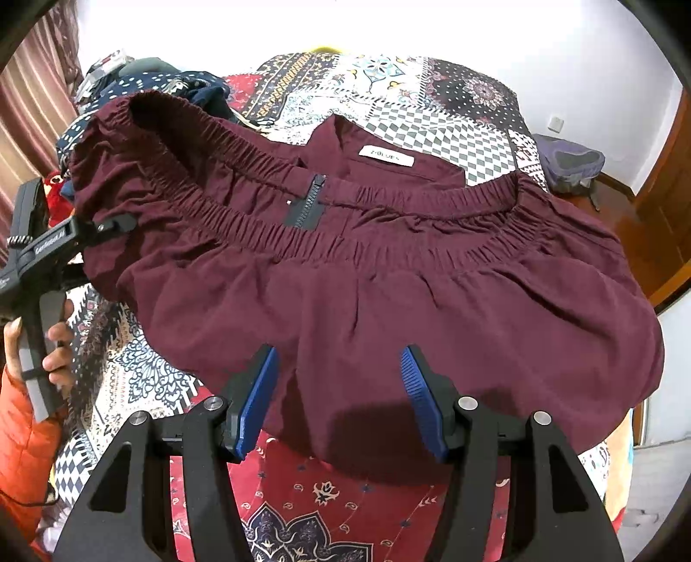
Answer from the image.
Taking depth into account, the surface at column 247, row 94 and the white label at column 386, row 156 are forty-one centimetres apart.
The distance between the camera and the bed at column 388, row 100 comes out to forty-two centimetres.
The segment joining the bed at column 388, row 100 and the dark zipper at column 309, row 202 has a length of thirty-six centimetres.
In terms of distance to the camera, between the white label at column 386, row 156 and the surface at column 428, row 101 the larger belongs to the surface at column 428, row 101.
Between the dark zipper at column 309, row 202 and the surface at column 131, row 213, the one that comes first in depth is the surface at column 131, row 213.
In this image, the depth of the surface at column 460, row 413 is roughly seven centimetres.
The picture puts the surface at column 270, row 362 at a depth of ten centimetres.
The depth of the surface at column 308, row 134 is thirty-one centimetres.
